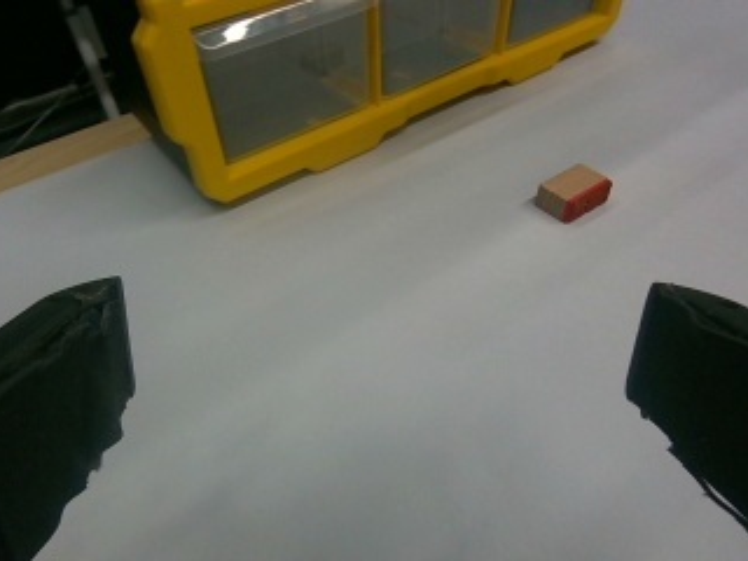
the block real width:
3.8 cm
the block depth from viewpoint:
28.7 cm
